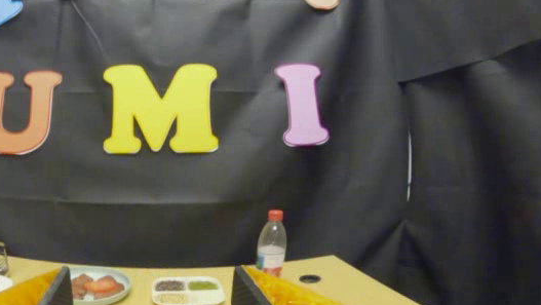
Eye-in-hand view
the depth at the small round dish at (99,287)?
around 61.6 centimetres

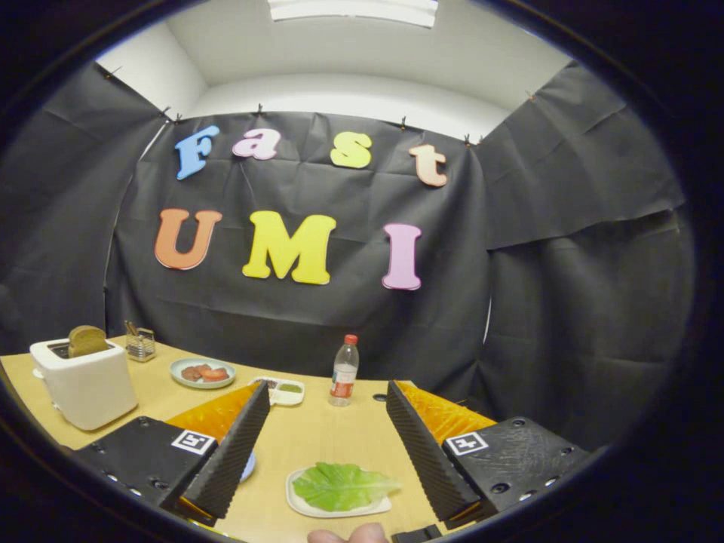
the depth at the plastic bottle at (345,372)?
around 56.0 centimetres

